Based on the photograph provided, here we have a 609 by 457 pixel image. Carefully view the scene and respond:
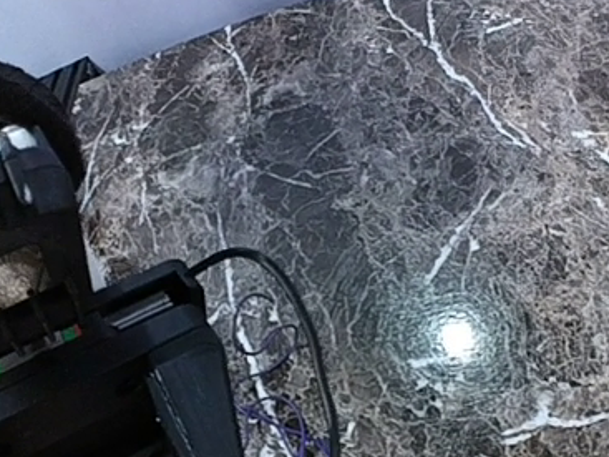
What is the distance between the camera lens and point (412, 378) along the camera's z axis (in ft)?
1.055

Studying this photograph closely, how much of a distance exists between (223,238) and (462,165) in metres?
0.184

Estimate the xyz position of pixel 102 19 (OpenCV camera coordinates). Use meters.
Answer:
(-0.241, -0.251, 0.622)

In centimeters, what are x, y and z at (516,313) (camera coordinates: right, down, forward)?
(12.8, 5.0, 32.4)

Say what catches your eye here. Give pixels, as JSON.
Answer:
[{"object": "thin black cable", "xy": [321, 383]}]

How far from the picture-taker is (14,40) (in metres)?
0.622

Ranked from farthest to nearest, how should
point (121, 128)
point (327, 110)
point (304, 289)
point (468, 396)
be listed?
point (121, 128), point (327, 110), point (304, 289), point (468, 396)

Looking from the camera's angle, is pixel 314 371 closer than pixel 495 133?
Yes

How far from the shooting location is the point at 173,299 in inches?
6.36

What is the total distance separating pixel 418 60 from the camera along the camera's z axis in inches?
18.76

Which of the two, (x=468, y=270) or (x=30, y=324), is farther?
(x=468, y=270)

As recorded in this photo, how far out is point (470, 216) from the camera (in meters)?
0.372

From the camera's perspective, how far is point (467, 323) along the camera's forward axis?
0.331m

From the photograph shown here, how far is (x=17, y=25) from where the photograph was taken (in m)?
0.606

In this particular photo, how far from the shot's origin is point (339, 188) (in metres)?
0.419

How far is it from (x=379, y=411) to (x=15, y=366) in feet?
0.754

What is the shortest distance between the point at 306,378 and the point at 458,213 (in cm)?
15.0

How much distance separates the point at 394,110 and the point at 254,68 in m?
0.158
